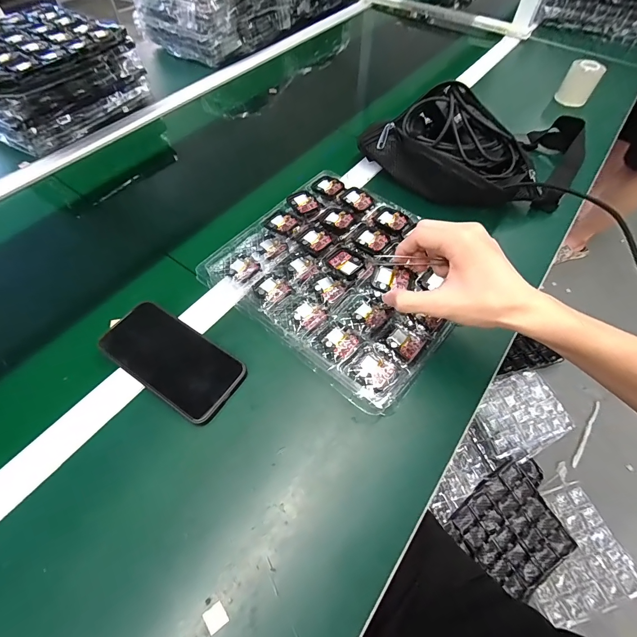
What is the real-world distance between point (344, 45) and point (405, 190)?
0.874 m

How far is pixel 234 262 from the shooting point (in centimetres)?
44.4

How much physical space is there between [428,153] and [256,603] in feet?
1.765

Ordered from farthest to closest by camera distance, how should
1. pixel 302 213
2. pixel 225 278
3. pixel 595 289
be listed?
pixel 595 289 → pixel 302 213 → pixel 225 278

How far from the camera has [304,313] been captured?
1.311ft

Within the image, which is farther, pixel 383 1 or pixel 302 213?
pixel 383 1

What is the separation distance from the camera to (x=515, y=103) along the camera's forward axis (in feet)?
2.481

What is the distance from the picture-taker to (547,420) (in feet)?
3.359

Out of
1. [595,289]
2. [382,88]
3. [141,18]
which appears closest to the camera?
[141,18]

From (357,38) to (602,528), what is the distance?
5.438 ft

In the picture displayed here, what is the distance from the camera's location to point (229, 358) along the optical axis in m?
0.376

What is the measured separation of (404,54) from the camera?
108.4 centimetres

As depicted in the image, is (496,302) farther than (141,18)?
No

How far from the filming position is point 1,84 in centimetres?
50.4

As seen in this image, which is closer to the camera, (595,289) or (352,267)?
(352,267)

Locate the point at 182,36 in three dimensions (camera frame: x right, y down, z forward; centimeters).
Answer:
(-30.6, -63.5, 76.0)

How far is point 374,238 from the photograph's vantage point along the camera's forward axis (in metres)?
0.451

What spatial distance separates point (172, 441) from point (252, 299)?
0.176 m

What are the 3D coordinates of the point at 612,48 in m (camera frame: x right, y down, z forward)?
(0.794, -0.728, 0.910)

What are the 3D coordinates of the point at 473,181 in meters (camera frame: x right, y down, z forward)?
(0.210, -0.186, 0.459)

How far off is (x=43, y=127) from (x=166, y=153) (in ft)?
0.775

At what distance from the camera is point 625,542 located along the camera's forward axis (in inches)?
35.59

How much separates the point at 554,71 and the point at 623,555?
1202 mm
